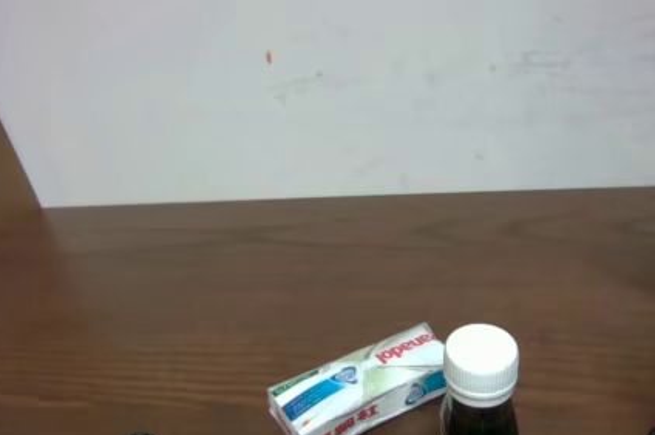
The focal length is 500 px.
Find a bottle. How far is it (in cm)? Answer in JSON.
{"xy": [479, 429], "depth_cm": 20.0}
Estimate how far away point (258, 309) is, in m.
0.434
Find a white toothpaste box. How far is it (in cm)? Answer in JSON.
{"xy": [339, 400], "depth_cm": 28.8}
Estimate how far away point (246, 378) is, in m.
0.360
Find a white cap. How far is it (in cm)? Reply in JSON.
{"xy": [482, 349], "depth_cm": 19.7}
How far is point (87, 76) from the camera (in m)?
0.587
